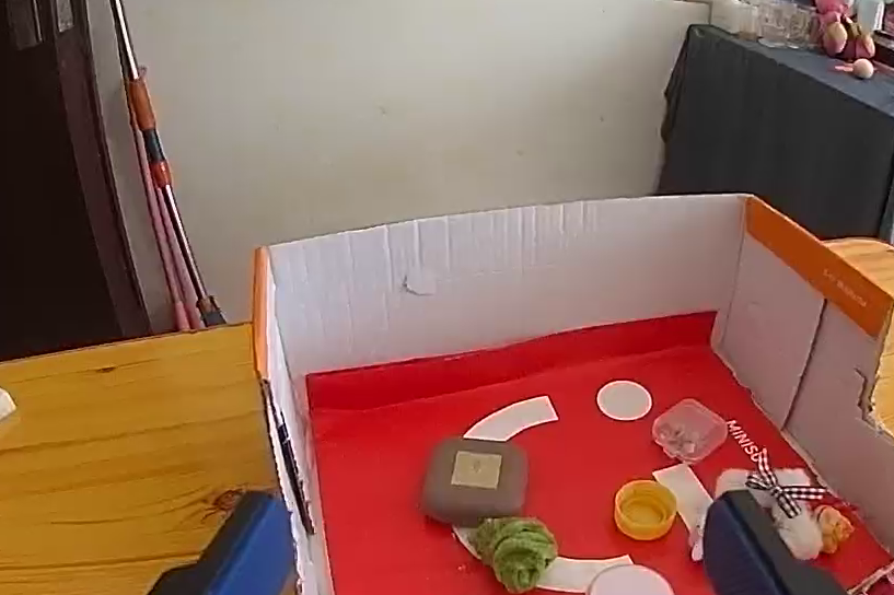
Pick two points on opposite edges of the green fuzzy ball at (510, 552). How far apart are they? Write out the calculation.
Real size: about 3.0 cm
Endpoints: (491, 569), (543, 524)
Apparent size = sqrt((543 - 491)^2 + (569 - 524)^2) = 69 px
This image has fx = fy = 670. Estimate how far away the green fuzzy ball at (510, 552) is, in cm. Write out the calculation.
Distance from the camera = focal length * real size / apparent size = 670 * 3.0 / 69 = 29.1 cm
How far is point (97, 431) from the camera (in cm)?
35.8
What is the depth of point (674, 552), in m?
0.293
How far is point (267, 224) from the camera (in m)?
1.379
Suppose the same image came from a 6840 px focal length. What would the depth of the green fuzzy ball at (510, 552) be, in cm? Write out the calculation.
Distance from the camera = focal length * real size / apparent size = 6840 * 3.0 / 69 = 297.4 cm
